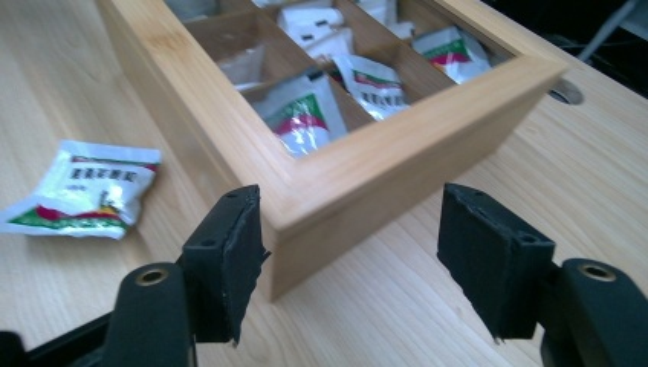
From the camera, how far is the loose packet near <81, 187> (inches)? 7.9in
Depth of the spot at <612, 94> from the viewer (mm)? 372mm
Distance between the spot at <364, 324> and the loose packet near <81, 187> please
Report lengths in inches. 7.4in
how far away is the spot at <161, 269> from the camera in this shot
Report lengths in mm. 65mm
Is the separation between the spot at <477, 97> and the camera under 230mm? yes
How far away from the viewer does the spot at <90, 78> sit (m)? 0.262m
